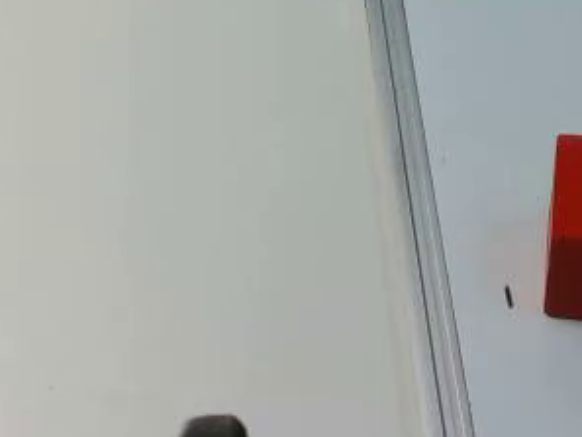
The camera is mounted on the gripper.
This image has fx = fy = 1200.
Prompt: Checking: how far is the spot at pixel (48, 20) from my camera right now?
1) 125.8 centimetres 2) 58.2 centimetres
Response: 2)

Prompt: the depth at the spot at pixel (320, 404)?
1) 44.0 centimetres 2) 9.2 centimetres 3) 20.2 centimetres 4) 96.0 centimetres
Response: 1)

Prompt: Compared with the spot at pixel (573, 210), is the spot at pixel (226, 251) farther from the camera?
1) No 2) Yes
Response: 2)

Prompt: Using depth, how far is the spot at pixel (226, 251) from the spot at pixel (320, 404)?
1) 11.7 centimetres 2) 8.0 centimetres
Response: 2)

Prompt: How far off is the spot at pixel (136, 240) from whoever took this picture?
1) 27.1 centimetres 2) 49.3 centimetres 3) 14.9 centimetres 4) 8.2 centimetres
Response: 2)

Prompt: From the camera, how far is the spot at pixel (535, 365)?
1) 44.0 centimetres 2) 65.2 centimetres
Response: 1)

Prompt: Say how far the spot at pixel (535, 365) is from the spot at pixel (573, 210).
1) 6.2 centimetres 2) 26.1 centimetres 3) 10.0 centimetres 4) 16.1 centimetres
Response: 1)

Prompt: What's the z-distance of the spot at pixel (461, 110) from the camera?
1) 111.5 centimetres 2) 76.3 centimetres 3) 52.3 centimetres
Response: 3)

